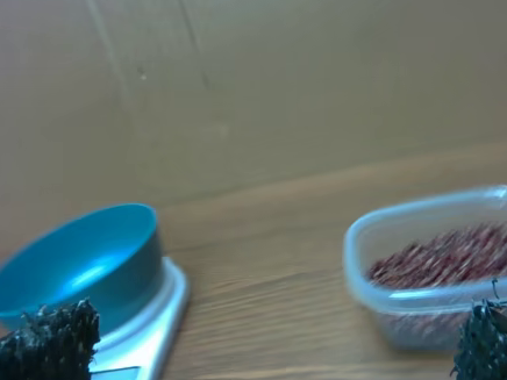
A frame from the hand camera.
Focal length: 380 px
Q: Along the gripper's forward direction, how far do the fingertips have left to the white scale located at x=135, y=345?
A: 17.6 centimeters
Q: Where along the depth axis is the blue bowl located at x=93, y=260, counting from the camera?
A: 43.9 centimeters
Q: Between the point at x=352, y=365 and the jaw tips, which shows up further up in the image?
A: the jaw tips
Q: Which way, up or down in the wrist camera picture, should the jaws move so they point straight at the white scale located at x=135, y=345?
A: down
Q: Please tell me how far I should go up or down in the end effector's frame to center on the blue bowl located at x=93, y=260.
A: down: 19.1 centimeters
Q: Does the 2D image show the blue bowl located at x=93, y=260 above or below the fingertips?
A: above
